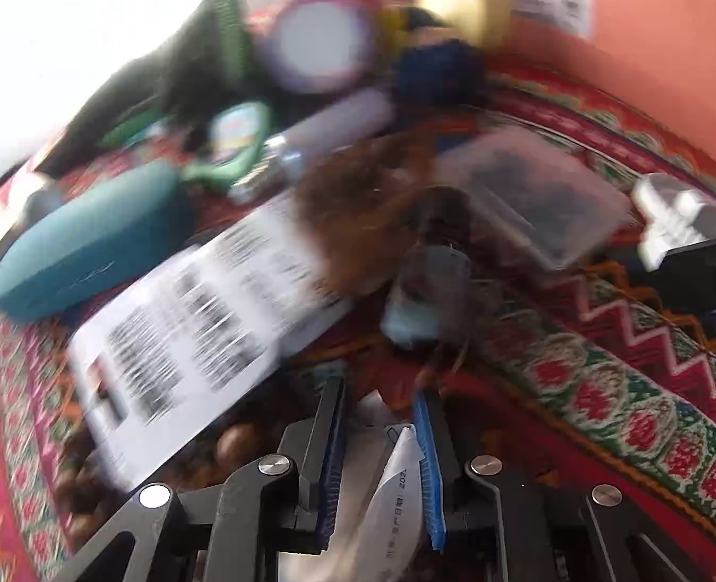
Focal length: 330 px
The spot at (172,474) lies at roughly 9.8 centimetres from the camera.
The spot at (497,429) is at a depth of 10.1 centimetres.
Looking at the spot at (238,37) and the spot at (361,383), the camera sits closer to the spot at (361,383).
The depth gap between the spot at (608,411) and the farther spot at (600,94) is 7.2 centimetres.
